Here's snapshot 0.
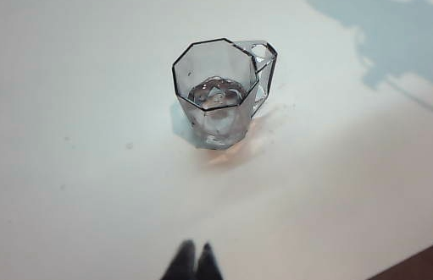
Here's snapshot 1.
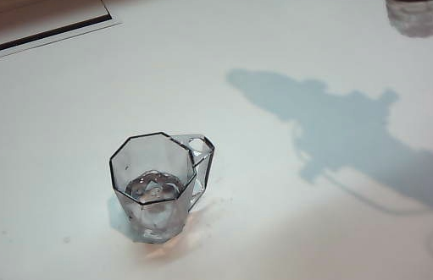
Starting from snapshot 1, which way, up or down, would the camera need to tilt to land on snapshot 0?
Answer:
down
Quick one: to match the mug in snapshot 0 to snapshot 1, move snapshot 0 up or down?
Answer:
down
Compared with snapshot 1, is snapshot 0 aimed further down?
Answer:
yes
